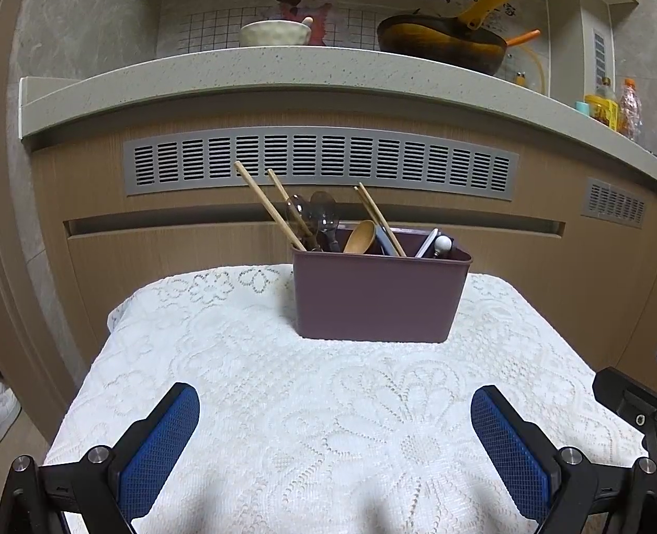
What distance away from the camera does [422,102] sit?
379mm

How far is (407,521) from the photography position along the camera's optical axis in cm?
15.8

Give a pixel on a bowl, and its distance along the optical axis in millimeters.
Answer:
(275, 33), 373 millimeters

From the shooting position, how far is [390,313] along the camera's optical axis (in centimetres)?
32.4

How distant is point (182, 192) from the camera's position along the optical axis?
0.395 metres

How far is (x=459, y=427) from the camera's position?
232 mm

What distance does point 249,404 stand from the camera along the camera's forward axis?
25.3 centimetres

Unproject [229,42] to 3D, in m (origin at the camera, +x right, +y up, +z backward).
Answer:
(-0.288, 0.658, -0.740)

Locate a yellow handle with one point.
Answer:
[488,6]

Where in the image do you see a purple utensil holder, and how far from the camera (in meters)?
[377,297], 0.317 meters

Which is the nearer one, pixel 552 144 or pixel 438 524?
pixel 438 524

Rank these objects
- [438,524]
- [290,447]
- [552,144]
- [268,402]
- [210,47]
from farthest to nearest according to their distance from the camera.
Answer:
1. [210,47]
2. [552,144]
3. [268,402]
4. [290,447]
5. [438,524]

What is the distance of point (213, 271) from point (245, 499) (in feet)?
1.058

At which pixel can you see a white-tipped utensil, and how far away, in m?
[443,245], 0.349 m

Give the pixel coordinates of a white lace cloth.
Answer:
(281, 407)

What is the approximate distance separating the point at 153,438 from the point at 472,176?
47.5cm

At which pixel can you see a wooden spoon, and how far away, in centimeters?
[360,237], 34.2 centimeters

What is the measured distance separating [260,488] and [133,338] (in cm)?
23.7

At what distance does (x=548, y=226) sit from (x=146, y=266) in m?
0.675

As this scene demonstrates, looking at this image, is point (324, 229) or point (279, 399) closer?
point (279, 399)

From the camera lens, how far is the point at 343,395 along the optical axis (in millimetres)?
269

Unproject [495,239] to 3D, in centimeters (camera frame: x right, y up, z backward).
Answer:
(26.9, 4.9, -47.3)

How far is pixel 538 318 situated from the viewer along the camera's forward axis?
0.387 m
